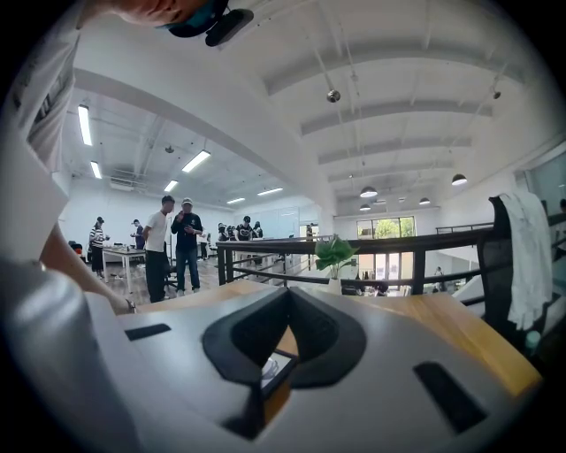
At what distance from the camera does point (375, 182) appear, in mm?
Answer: 4849
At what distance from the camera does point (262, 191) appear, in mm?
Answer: 5694
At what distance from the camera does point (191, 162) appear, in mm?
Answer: 2599
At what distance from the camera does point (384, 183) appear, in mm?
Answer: 4788
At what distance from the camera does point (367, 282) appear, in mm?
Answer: 627
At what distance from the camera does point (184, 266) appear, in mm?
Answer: 1990
